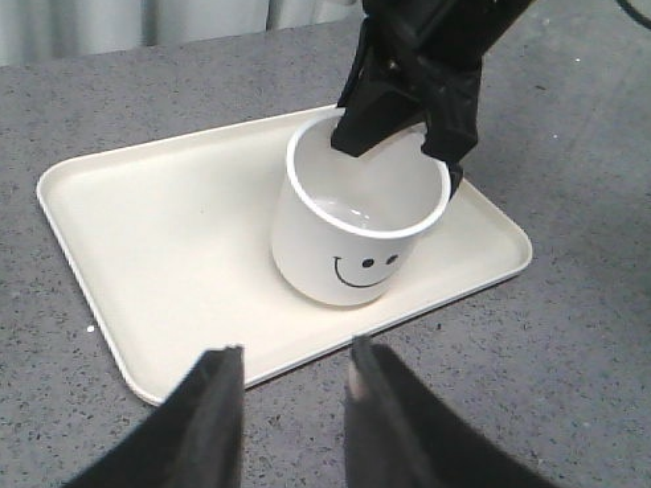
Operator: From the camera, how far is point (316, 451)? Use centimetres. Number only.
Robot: 34.0
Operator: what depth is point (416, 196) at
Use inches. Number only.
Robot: 15.6
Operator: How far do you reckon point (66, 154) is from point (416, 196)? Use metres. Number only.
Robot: 0.261
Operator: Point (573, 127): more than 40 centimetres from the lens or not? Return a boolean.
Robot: true
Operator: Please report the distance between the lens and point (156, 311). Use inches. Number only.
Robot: 15.0
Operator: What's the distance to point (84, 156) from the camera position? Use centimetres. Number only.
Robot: 45.2
